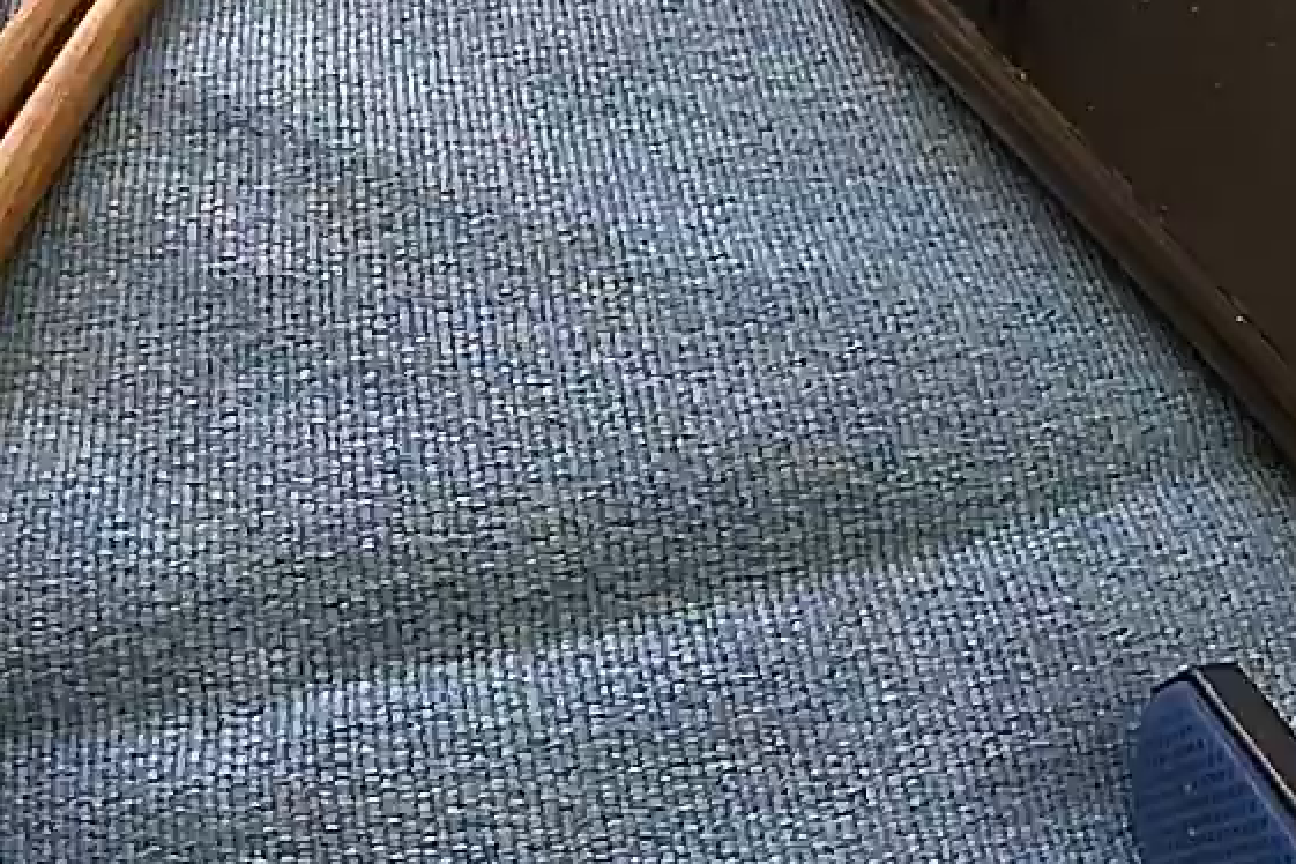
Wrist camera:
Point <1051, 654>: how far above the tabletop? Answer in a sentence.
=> It's 0.0 cm up.
